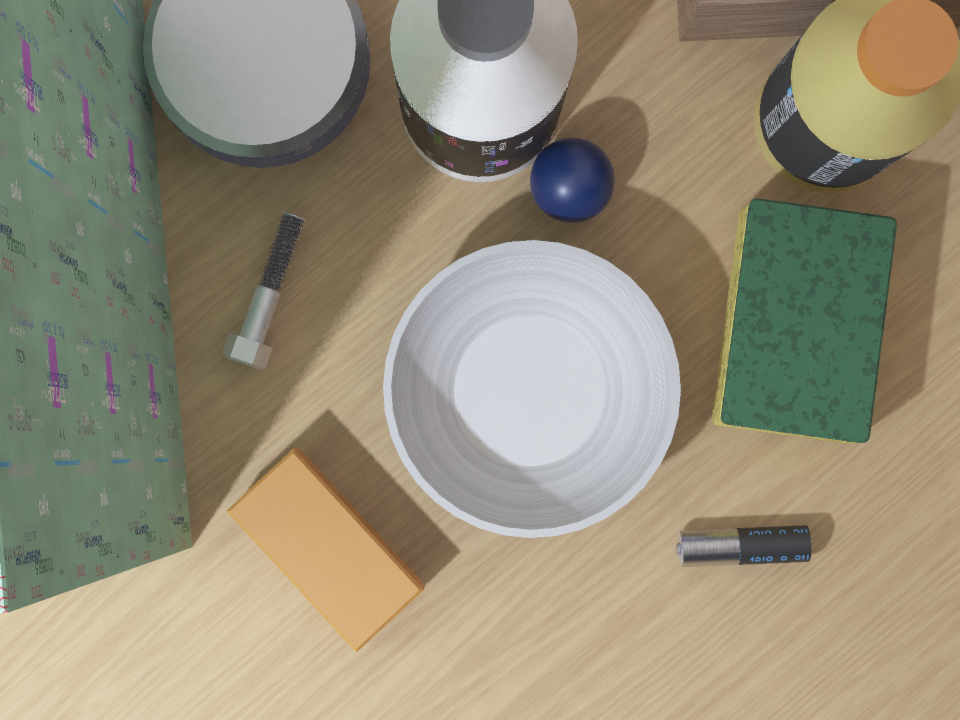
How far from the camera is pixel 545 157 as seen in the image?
71.8 cm

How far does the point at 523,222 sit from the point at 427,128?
0.311 feet

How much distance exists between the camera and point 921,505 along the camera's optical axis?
0.739 metres

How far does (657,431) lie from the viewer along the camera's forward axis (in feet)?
2.332

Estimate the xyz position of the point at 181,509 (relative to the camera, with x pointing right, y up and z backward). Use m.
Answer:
(-0.114, -0.057, -0.716)

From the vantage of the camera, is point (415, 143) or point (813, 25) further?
point (415, 143)

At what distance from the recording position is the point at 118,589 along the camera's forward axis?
0.734 metres

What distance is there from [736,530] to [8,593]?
1.172 feet

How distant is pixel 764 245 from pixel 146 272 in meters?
0.231

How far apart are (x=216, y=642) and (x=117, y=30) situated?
23.8cm

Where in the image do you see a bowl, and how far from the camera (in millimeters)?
(531, 389), 736 millimeters

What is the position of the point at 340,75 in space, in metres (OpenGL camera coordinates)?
(-0.053, 0.107, -0.710)

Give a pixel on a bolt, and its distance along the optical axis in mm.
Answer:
(265, 299), 728 mm

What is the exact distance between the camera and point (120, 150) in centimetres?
65.7

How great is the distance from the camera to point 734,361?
0.709 metres

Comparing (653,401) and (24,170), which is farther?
(653,401)

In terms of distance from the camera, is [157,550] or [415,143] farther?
[415,143]

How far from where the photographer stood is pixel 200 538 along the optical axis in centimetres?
73.6

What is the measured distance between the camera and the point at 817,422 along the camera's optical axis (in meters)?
0.708
